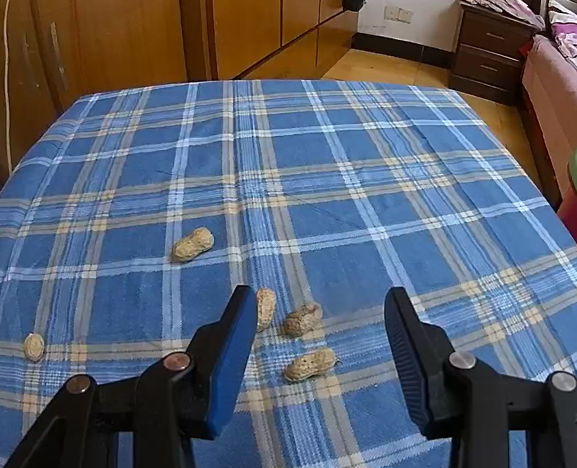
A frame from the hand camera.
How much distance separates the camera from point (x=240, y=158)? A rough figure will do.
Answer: 0.32 m.
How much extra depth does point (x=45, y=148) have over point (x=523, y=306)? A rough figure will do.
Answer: 0.13 m.
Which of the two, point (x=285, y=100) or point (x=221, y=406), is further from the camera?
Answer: Point (x=285, y=100).
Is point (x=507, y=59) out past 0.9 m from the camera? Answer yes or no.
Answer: Yes.
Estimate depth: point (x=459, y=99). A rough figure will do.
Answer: 0.43 m.
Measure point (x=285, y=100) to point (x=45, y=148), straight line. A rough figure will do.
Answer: 0.30 m.
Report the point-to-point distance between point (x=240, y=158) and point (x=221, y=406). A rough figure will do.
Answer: 0.27 m.
